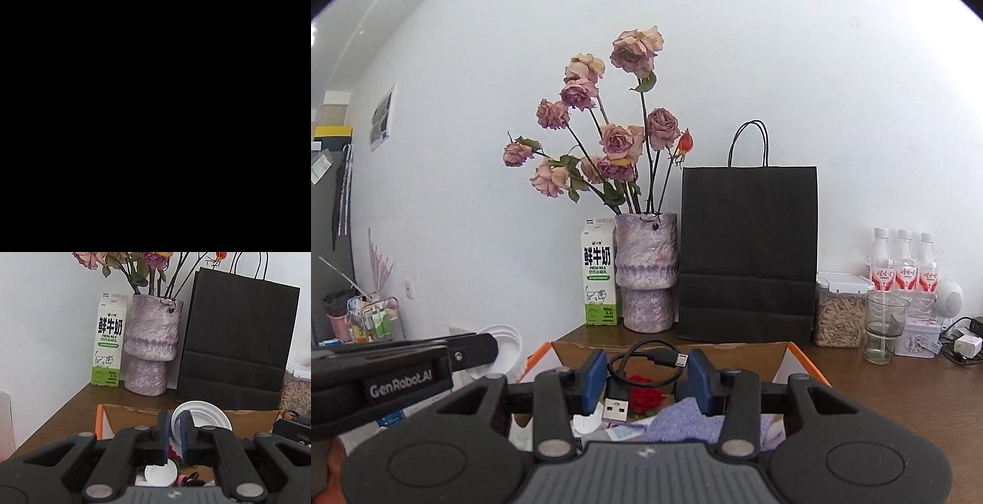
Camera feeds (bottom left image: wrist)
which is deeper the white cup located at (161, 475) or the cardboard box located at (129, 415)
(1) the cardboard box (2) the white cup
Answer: 1
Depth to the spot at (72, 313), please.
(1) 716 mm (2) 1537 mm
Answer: 1
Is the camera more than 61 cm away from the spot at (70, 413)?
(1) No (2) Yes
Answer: 1
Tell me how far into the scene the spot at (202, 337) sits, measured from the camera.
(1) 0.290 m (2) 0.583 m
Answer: 2
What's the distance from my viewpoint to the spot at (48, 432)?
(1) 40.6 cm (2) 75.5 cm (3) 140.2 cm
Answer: 1
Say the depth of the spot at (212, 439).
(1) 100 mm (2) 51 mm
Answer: 1
